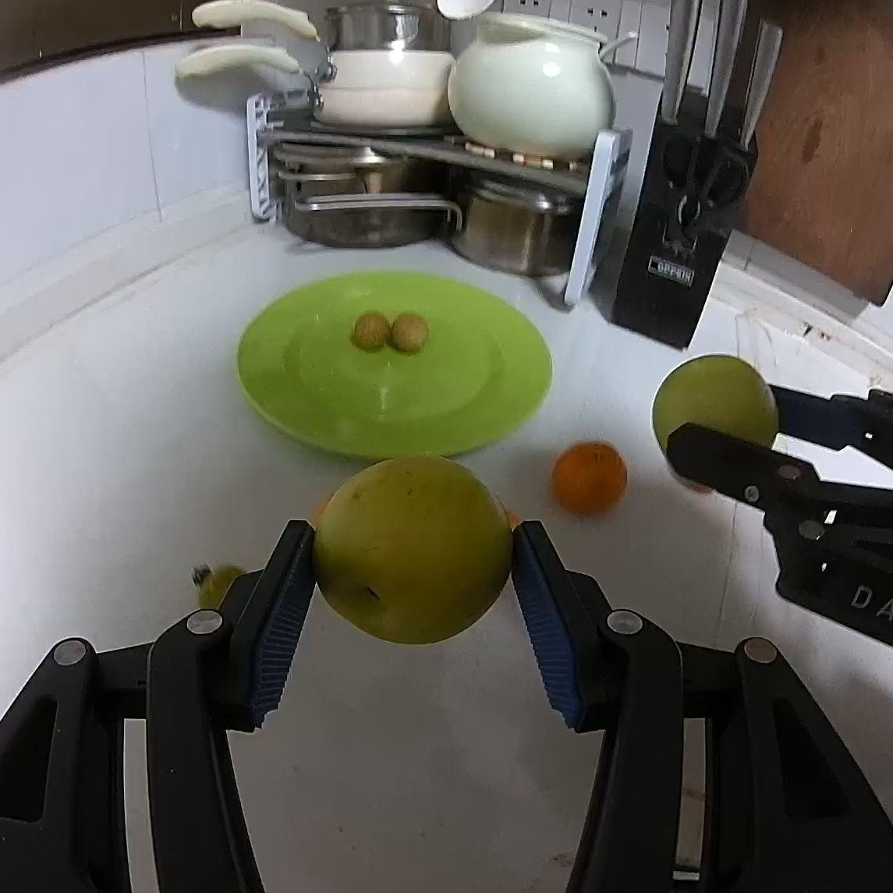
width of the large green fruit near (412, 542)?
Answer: 4.6 cm
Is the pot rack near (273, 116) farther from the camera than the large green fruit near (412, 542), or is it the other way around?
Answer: the pot rack
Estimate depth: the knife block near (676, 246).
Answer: 34.9 cm
